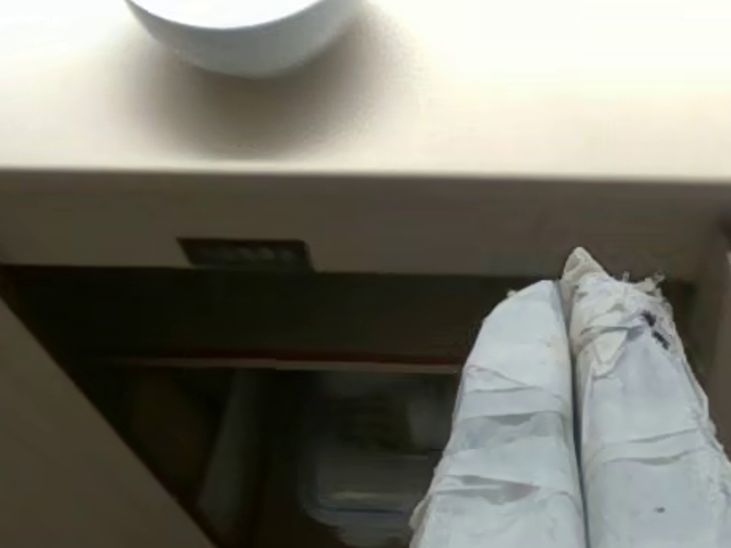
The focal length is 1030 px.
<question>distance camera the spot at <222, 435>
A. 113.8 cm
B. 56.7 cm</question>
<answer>A</answer>
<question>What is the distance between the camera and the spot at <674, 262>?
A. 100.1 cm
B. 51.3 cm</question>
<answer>B</answer>
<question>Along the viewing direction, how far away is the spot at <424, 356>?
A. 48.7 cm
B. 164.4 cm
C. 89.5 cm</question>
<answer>C</answer>
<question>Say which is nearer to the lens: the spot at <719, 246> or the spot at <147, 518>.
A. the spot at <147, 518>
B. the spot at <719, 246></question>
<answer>B</answer>
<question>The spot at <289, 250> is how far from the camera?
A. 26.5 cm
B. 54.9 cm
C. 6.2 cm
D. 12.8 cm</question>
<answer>B</answer>
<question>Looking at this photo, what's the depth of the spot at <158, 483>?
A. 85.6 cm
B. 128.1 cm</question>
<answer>A</answer>
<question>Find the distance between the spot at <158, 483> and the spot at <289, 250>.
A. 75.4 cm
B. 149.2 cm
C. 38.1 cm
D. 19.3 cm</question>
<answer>C</answer>
